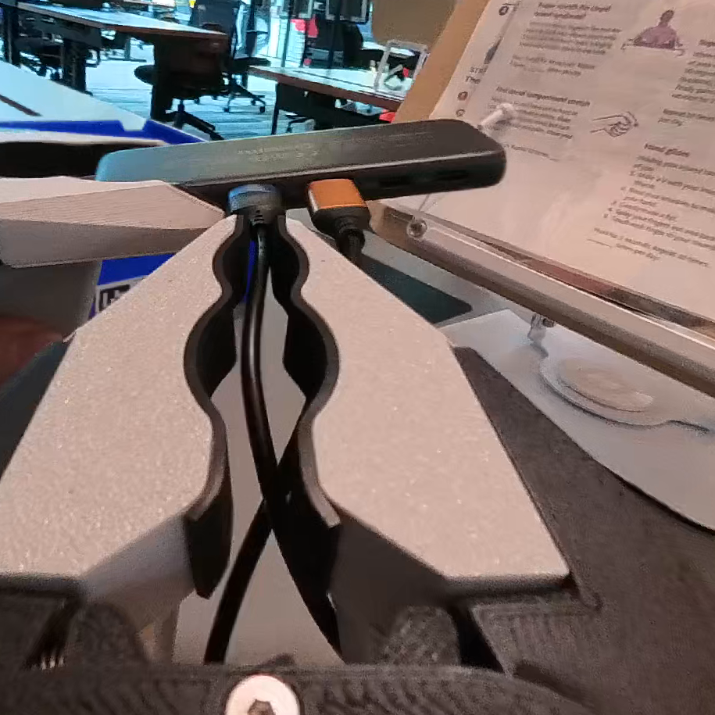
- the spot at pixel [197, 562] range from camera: 7.4cm.
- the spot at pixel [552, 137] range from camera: 37.3cm.
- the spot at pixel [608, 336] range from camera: 33.9cm.
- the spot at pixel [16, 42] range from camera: 378.0cm.
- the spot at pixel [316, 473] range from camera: 7.7cm.
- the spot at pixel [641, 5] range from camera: 36.1cm.
